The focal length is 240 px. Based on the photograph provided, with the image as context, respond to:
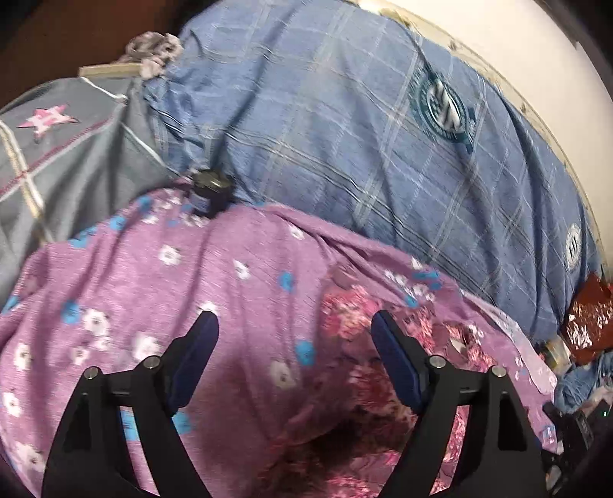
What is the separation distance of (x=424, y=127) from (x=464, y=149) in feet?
0.248

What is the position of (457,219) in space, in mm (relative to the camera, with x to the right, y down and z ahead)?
(265, -51, 314)

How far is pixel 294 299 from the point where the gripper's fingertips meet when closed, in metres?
0.096

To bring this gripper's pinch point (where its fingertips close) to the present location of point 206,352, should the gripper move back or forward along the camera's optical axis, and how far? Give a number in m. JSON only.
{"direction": "back", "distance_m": 0.040}

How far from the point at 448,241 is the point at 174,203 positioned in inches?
16.22

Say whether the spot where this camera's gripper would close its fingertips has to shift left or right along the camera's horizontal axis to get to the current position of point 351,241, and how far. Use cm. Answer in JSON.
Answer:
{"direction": "right", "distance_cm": 7.6}

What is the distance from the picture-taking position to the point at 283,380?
0.159 meters

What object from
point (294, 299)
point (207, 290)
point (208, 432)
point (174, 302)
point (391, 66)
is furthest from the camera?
point (391, 66)

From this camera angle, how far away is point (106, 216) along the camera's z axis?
19.9 cm

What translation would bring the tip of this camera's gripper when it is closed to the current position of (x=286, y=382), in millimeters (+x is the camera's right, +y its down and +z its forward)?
(-6, 64, 28)

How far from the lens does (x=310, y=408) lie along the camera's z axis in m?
0.148

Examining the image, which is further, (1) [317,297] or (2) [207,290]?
(1) [317,297]

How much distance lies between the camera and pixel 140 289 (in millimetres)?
173

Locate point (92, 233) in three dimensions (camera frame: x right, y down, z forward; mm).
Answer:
(-206, -18, 175)

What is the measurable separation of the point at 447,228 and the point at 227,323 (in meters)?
0.343

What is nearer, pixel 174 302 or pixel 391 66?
pixel 174 302

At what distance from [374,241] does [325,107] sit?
0.208 metres

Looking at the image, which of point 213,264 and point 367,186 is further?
point 367,186

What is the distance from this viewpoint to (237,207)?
0.335m

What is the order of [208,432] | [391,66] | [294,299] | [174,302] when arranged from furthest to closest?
1. [391,66]
2. [294,299]
3. [174,302]
4. [208,432]

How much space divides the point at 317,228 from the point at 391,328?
23.4cm

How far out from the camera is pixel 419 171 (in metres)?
0.308

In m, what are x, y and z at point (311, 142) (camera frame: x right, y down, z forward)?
(0.024, -0.155, 0.312)

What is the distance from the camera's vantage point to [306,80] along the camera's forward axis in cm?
28.9

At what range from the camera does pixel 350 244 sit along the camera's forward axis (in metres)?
0.310

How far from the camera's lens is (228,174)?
1.098ft

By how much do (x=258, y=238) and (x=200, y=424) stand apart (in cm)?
21.4
